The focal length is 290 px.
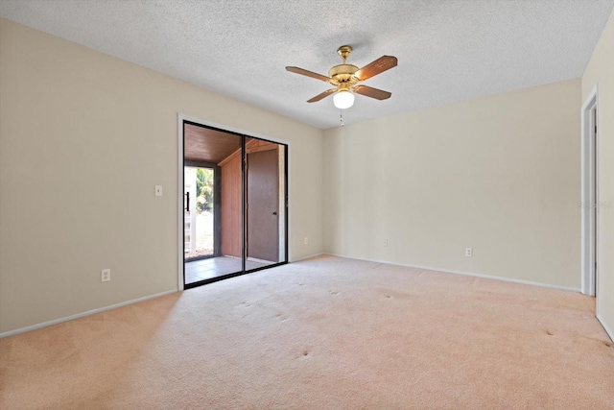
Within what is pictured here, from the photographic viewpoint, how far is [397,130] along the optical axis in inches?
188

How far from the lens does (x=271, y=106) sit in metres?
4.36

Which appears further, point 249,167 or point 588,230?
point 249,167

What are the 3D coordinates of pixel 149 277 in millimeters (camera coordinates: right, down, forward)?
(-1723, 786, 3203)

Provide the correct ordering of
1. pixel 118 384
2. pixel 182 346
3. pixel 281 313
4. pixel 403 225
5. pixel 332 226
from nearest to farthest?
pixel 118 384, pixel 182 346, pixel 281 313, pixel 403 225, pixel 332 226

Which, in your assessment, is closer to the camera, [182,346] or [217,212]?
[182,346]

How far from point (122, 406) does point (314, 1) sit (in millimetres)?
2747

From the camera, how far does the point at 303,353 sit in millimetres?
2047

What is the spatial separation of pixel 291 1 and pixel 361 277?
3233 millimetres

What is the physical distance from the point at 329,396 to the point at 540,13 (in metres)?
3.05

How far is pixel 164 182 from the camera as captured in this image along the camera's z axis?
3.33 metres

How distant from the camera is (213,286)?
3.67 meters

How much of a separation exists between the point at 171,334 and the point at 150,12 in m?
2.49

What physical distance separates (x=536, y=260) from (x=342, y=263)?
2.59m

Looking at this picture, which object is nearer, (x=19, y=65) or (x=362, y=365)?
(x=362, y=365)

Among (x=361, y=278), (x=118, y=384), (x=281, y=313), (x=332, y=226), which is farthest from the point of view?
(x=332, y=226)

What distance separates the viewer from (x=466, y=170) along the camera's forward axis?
414 centimetres

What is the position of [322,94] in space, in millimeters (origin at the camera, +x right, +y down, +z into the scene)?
(158, -1101, 2928)

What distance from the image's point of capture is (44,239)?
2.48 m

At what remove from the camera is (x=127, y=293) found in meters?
3.01

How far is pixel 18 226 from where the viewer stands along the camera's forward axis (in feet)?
7.72

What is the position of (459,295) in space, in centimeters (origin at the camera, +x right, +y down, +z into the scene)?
(170, 101, 328)

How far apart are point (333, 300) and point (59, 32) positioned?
349cm
